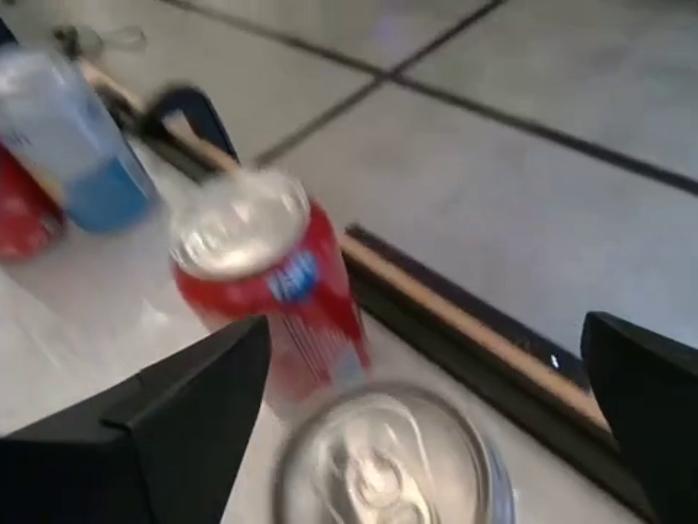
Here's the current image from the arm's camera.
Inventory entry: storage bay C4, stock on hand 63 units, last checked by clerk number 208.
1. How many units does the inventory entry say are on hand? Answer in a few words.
63 units
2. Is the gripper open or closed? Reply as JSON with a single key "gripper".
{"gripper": "open"}
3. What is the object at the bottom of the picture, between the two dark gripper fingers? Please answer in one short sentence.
It is a drink can with a silver top and a pull tab.
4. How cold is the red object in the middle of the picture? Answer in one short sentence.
I can't tell its temperature from a photo.
5. Measure the red can seen at <281, 291> to the point at <70, 361>, straight line. Give it in m. Format: JSON
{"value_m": 0.22}
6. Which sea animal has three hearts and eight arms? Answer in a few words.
An octopus
7. The red can seen at <281, 291> — depth? Give it in m. Format: JSON
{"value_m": 0.18}
8. So how far away from us is the point at <259, 389> in this picture? Give it in m. Format: JSON
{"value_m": 0.10}
